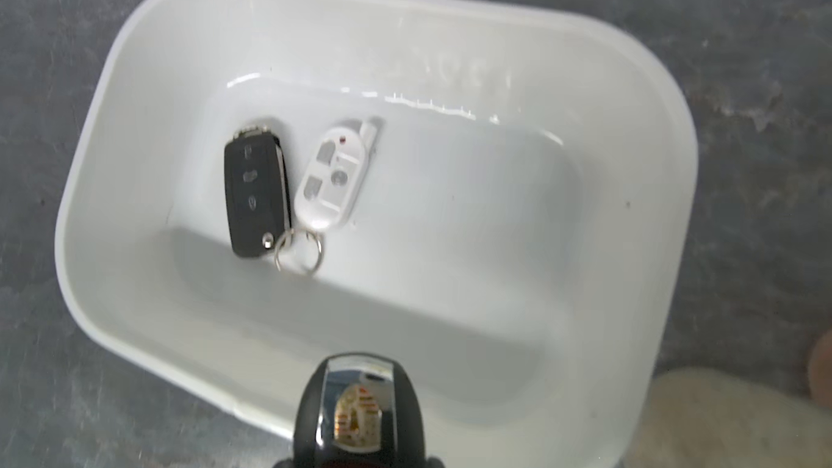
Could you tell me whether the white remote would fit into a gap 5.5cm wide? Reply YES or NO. YES.
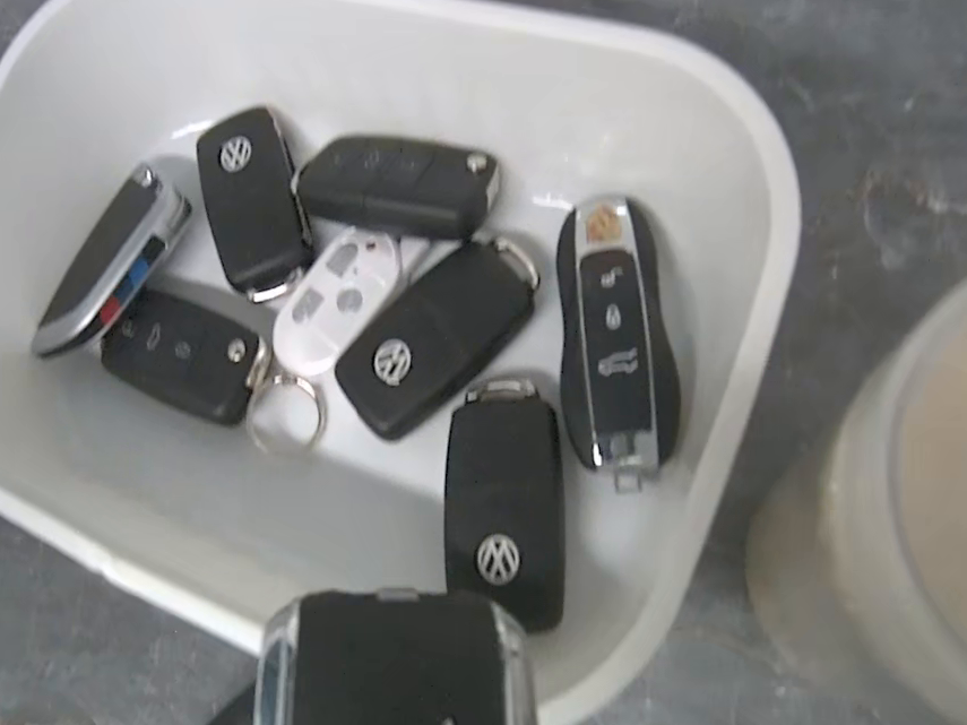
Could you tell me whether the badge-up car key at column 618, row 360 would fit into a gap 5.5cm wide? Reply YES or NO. YES.
